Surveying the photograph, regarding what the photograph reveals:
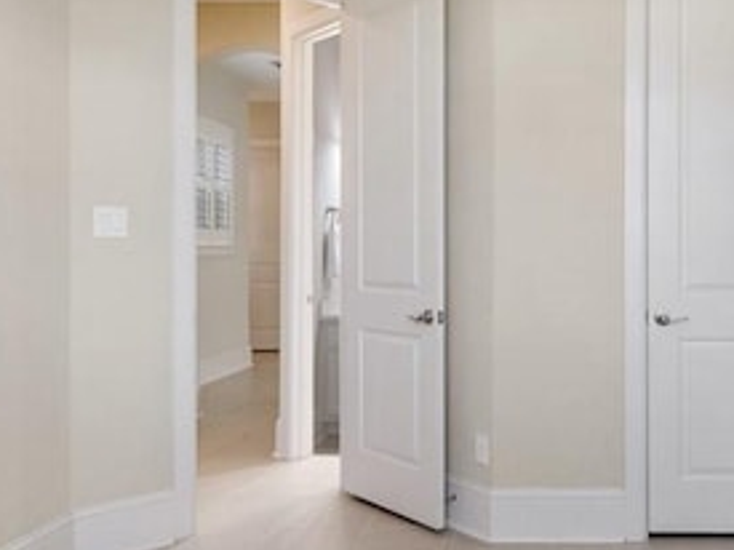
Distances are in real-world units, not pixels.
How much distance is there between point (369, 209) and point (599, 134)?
1.11 m

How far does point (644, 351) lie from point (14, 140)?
7.88 ft

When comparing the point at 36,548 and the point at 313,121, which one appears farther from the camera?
the point at 313,121

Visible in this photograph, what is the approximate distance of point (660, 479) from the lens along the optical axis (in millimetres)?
3018

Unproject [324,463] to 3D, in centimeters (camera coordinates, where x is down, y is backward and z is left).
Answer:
(105, -455, 20)

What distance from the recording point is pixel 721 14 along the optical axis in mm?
2893

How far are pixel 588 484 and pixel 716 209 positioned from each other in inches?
48.4

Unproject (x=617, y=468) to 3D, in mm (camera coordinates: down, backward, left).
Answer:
(783, -3029, -1021)

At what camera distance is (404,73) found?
3375 millimetres

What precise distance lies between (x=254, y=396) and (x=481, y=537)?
3809mm

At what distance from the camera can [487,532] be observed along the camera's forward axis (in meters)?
3.15

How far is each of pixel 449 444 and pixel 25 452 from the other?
1.56 metres

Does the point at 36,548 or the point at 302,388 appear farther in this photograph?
the point at 302,388

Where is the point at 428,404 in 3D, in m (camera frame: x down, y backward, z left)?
(0.54, -3.29, -0.28)

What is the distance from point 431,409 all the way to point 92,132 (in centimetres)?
170

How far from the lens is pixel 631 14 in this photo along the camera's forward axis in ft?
9.69

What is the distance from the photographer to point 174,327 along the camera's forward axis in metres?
3.38

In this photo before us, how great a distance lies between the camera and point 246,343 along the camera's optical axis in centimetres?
835

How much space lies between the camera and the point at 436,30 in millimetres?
3199

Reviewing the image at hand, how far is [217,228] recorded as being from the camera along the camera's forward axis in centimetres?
786
